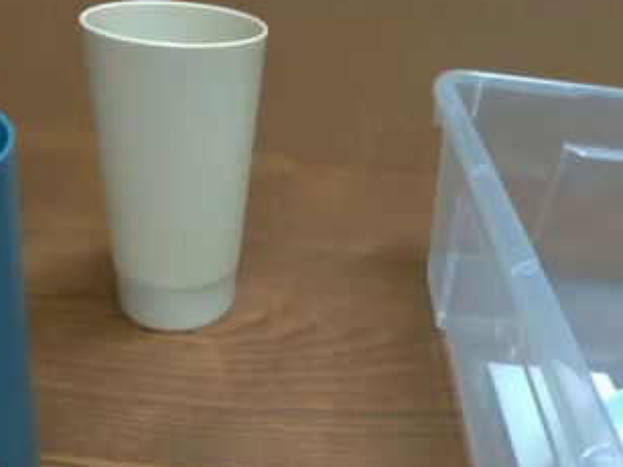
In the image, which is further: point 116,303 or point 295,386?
point 116,303

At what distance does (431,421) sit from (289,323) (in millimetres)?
107

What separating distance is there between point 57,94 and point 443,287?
16.51 inches

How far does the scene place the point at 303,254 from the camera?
46.9 centimetres

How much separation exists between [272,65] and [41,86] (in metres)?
0.215

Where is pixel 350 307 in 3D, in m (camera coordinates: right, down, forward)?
(0.025, 0.047, 0.418)

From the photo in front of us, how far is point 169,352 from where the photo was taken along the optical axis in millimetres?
365

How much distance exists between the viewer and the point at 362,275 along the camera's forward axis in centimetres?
45.1

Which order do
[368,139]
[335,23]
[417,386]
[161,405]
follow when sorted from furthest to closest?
[368,139]
[335,23]
[417,386]
[161,405]

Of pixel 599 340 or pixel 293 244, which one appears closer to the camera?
pixel 599 340

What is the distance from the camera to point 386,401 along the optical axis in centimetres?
34.6

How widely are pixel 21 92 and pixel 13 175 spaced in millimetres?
478

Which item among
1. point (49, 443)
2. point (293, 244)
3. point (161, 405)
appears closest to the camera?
point (49, 443)

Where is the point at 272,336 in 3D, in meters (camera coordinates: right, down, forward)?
(-0.022, 0.060, 0.385)

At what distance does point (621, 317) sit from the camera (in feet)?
1.394

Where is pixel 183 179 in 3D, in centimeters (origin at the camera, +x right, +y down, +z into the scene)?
(-6.2, -2.6, 32.5)

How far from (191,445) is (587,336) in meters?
0.250

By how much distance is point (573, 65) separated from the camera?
1.844 feet

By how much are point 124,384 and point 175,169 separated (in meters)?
0.115

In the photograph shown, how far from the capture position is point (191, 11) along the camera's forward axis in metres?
0.363

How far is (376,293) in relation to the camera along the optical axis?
0.435 meters

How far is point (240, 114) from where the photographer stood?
1.063 feet

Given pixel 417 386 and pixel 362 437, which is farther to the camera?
pixel 417 386
